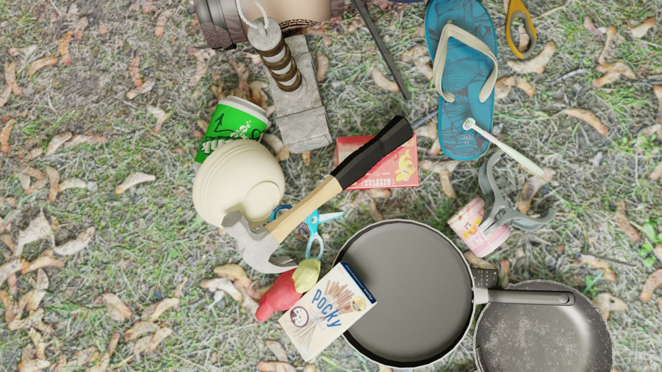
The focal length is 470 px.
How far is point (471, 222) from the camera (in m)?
0.704
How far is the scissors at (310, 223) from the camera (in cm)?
75.9
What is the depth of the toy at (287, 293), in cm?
74.8
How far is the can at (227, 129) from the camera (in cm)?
78.5
